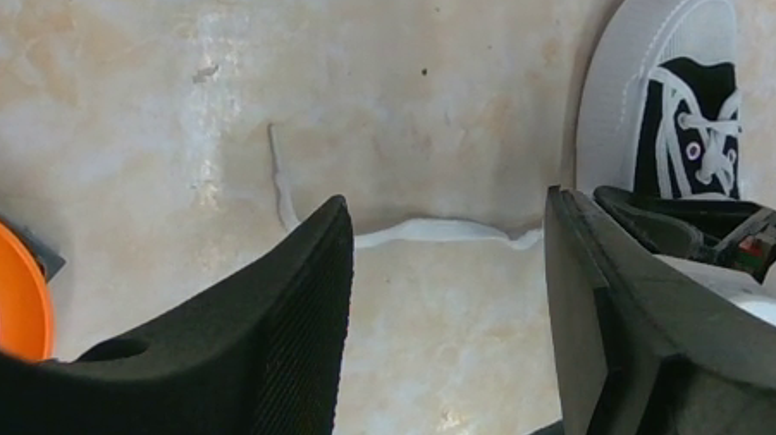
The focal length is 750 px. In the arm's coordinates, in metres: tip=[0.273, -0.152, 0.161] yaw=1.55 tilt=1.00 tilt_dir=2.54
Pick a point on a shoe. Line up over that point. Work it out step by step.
Shoe: pixel (661, 90)
Spot straight below the gripper: (184, 135)
Error right in the image: about 0.225 m
Error up in the image: about 0.010 m
Image right, in the arm's axes = (cos(yaw), sin(yaw)) = (cos(1.55), sin(1.55)) = (0.021, 1.000)
Image up, in the arm's axes = (-sin(yaw), cos(yaw)) = (-1.000, 0.021)
Move = error right * image right + error up * image up = 0.225 * (0.021, 1.000) + 0.010 * (-1.000, 0.021) = (-0.005, 0.225) m
Target = tip + move = (0.273, -0.152) + (-0.005, 0.225) = (0.268, 0.073) m
Distance to move = sqrt((-0.005)^2 + 0.225^2) = 0.225 m
Already lined up (within 0.02 m)? 0.225 >= 0.02, so no
